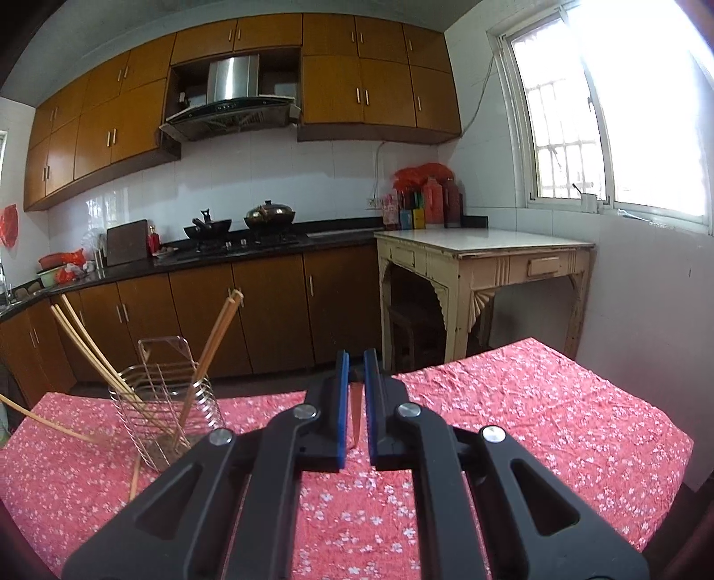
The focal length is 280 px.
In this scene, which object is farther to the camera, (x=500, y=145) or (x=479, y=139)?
(x=479, y=139)

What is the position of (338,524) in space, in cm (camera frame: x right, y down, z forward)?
(-1.7, 23.0, 19.6)

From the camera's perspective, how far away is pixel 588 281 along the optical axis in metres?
0.864

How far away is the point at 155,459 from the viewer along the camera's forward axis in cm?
23.6

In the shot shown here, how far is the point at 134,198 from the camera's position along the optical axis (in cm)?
142.5

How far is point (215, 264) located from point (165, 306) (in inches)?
14.82

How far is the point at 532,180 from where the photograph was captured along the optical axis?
122.5cm

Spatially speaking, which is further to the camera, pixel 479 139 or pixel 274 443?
pixel 479 139

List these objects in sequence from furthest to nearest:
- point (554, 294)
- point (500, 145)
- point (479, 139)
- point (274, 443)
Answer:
point (479, 139) → point (500, 145) → point (554, 294) → point (274, 443)

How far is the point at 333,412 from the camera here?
0.081m

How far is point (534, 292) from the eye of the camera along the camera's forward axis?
1.256 m

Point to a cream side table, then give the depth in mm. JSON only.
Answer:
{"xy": [482, 263], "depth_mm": 695}

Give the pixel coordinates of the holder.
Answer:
[165,402]

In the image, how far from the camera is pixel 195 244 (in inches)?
63.64

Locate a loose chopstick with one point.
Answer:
(134, 478)

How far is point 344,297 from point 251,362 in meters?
0.630

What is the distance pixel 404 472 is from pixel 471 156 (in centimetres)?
184.3

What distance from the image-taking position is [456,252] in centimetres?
67.2

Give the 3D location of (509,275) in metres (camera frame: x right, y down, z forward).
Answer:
(0.461, -0.046, 0.735)

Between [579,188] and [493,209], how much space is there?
590mm
